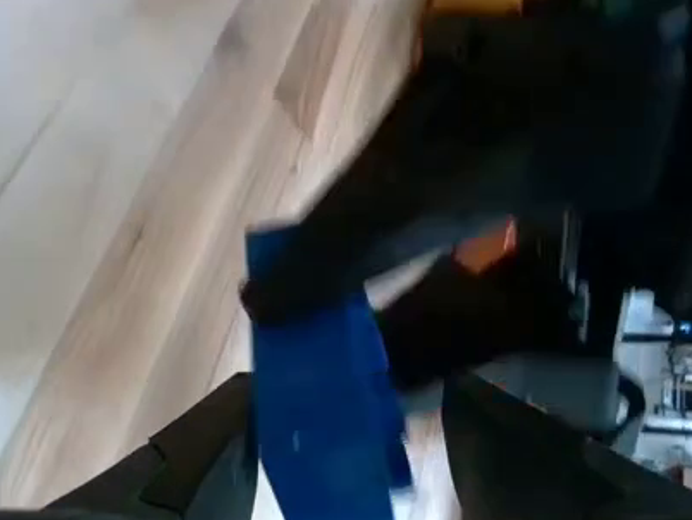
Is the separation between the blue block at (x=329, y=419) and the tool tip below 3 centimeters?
Yes
